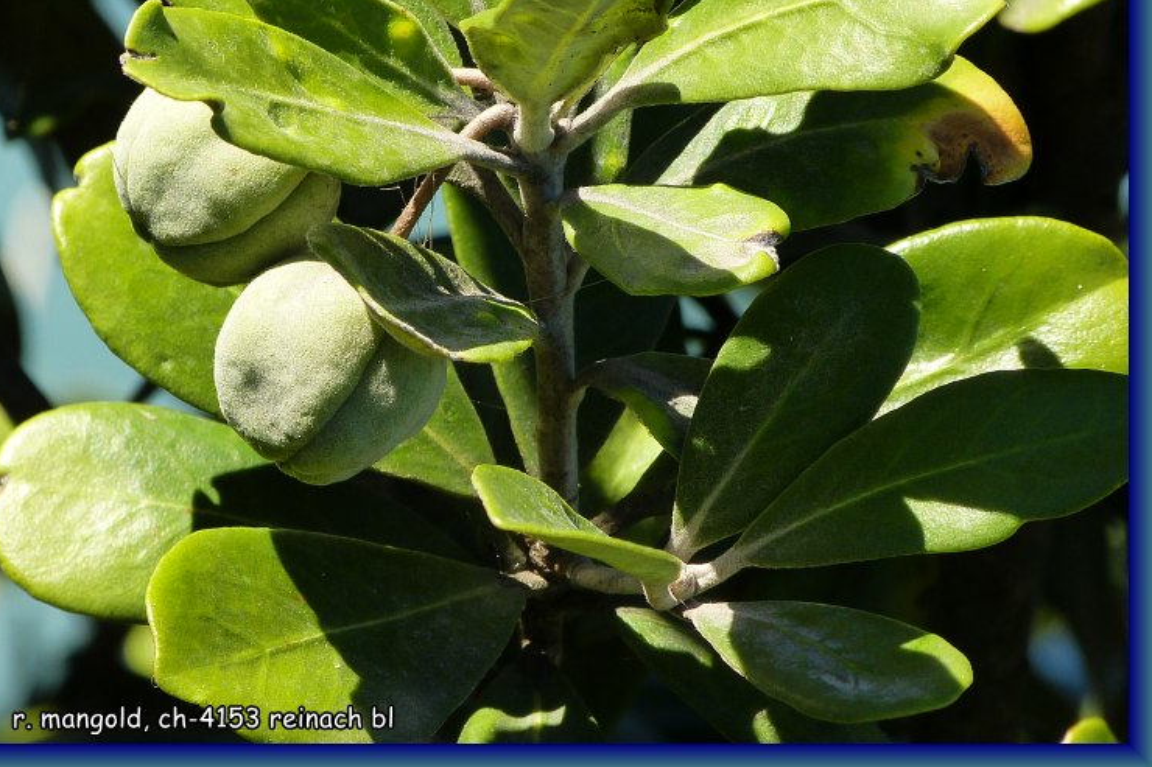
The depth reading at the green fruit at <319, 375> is 256 mm.
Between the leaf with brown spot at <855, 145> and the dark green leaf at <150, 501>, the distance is 95 mm.
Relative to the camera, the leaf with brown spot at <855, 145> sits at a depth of 280 mm.
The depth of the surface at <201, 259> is 268 mm.
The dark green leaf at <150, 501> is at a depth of 300 mm.
